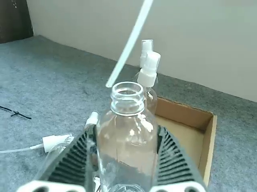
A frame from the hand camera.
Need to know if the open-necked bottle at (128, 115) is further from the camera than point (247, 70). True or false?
false
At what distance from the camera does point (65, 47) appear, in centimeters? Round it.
about 62 cm
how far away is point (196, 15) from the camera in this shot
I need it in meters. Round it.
about 0.40 m
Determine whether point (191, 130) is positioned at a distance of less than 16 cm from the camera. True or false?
false
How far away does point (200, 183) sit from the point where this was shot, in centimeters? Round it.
about 8 cm
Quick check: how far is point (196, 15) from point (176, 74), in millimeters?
about 148 mm
